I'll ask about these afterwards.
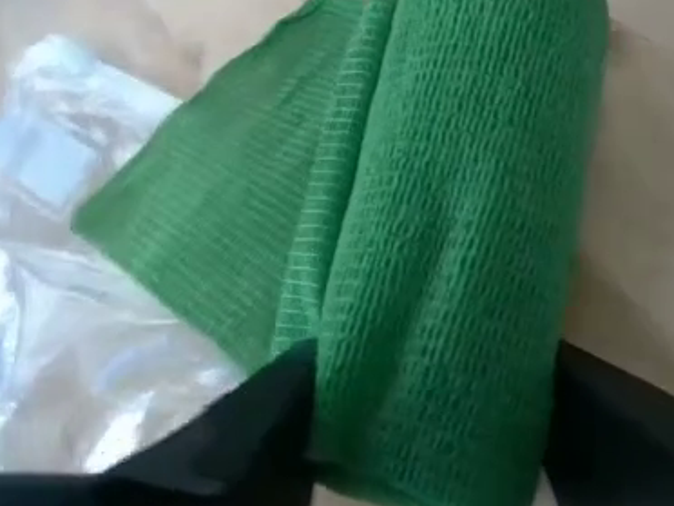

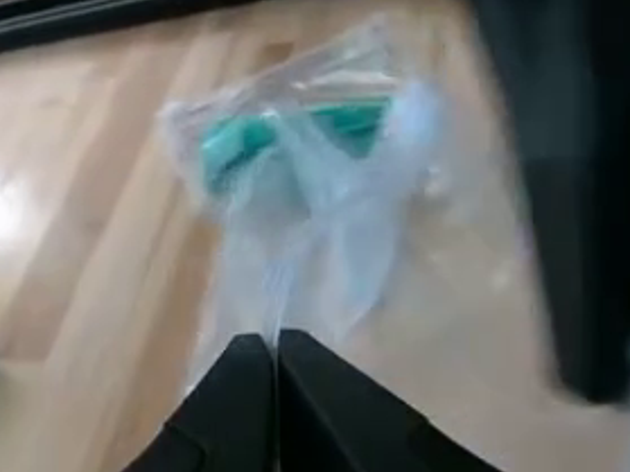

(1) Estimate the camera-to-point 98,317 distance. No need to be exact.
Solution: ~15 inches
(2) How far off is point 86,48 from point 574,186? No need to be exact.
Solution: ~22 inches
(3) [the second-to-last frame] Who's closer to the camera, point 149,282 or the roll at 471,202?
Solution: the roll at 471,202
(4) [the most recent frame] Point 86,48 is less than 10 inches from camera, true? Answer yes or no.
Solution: no
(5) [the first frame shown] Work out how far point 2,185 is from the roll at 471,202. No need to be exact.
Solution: ~7 inches
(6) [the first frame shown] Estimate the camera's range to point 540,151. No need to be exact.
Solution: ~3 inches
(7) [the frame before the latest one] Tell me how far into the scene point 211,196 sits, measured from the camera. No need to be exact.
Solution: ~6 inches
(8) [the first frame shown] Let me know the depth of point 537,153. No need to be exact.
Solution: ~3 inches
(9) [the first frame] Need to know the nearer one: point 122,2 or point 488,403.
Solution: point 488,403
